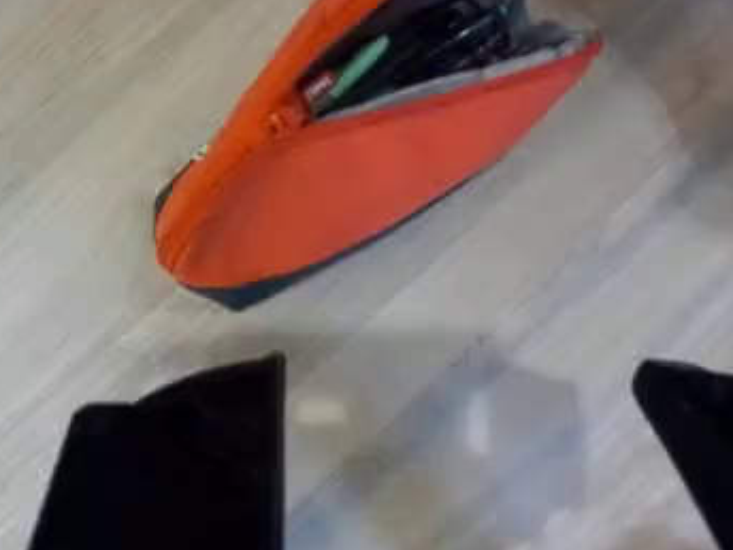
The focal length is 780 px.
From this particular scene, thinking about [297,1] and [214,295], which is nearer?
[214,295]

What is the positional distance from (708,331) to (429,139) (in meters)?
0.191

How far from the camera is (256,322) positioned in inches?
16.16

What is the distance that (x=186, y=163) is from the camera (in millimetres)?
419

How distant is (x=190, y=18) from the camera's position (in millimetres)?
432

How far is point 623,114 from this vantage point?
0.442 m

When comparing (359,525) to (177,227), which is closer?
(177,227)

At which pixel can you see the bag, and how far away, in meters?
(356, 137), 0.341 meters

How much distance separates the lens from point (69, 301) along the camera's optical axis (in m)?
0.404

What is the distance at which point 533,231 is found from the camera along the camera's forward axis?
429 mm

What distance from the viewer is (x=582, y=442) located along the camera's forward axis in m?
0.415

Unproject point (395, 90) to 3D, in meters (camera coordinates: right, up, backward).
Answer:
(0.012, 0.084, -0.363)

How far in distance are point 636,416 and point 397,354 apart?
12.8 centimetres

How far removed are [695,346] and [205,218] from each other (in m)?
0.265

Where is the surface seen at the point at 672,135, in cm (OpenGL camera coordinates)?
(16.3, 7.5, -44.3)

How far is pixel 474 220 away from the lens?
42.8 centimetres

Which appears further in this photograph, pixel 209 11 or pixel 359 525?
pixel 209 11

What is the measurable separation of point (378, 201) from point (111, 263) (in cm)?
15.0
